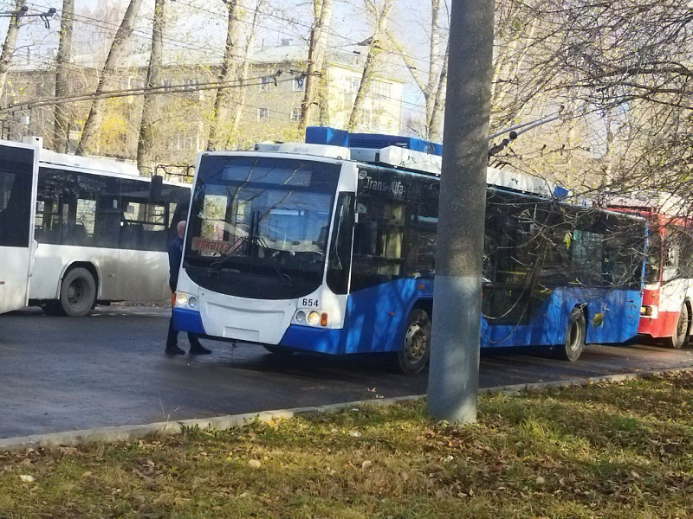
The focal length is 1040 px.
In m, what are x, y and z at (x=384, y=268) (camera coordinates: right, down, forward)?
(0.50, 0.12, 13.67)

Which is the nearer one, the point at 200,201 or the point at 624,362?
the point at 200,201

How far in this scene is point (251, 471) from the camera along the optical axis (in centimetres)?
698

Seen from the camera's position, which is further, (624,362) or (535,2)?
(624,362)

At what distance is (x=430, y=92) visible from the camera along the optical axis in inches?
1351

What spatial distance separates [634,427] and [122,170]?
14352 millimetres

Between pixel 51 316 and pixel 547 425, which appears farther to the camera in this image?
pixel 51 316

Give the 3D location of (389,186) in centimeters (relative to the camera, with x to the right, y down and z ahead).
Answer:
(57, -97, 1379)

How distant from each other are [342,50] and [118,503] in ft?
100.0

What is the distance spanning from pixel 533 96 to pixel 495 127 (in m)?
0.78

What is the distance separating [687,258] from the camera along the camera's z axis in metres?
14.2

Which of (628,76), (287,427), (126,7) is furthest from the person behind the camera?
(126,7)

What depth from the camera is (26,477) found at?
632 centimetres

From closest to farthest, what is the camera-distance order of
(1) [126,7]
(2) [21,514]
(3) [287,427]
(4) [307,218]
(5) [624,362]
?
(2) [21,514], (3) [287,427], (4) [307,218], (5) [624,362], (1) [126,7]

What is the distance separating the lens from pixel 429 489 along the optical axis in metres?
6.88

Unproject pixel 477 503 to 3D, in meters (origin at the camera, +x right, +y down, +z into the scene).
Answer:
(0.83, 1.54, 6.54)

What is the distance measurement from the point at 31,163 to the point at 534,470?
1145 centimetres

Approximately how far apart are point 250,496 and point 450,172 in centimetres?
393

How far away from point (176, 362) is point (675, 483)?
298 inches

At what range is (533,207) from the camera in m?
13.5

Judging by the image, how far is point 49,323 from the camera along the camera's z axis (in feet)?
59.7

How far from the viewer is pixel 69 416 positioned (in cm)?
893

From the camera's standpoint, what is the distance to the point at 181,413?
372 inches
